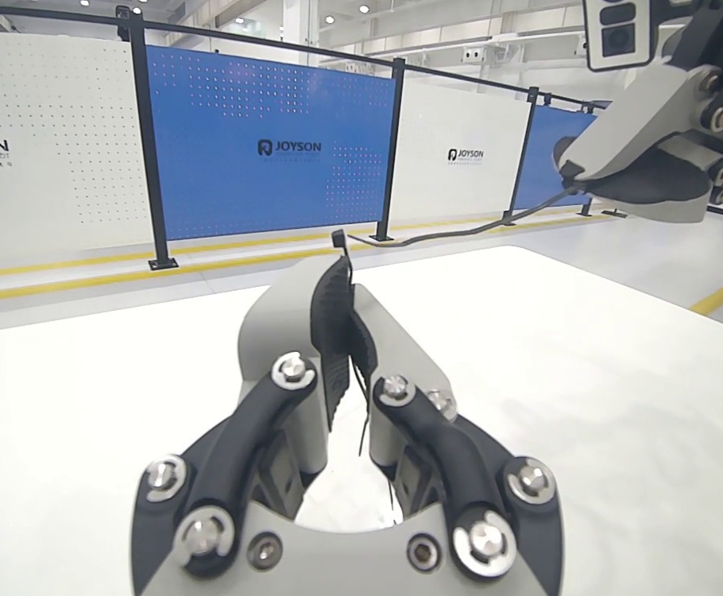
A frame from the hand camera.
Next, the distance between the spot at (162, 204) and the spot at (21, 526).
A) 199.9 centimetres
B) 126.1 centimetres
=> A
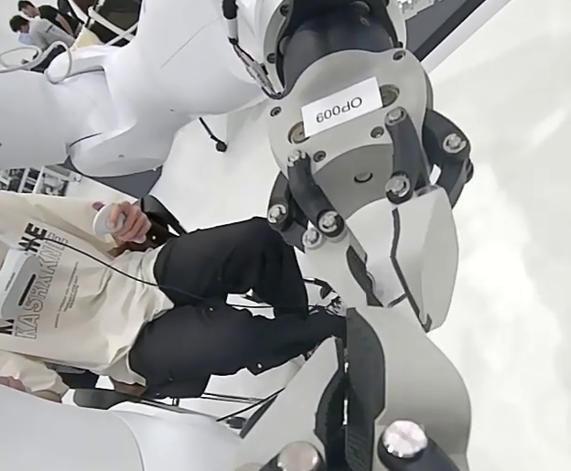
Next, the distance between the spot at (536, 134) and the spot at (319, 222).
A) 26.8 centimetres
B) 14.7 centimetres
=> A
